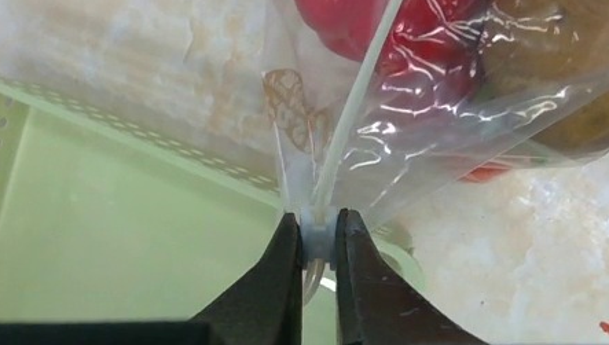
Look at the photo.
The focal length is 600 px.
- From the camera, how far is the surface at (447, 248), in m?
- The range from the camera to the surface at (447, 248) is 0.337 m.
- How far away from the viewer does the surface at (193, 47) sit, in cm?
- From the lens, the surface at (193, 47) is about 36.9 cm away.
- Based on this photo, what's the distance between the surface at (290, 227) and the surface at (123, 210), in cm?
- In the real scene, the surface at (290, 227) and the surface at (123, 210) are separated by 28.0 cm, point to point.
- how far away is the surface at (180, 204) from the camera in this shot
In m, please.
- In this image, the depth of the surface at (180, 204) is roughly 0.376 m.
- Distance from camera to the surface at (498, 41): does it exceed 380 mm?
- no
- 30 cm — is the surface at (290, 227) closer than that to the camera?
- yes
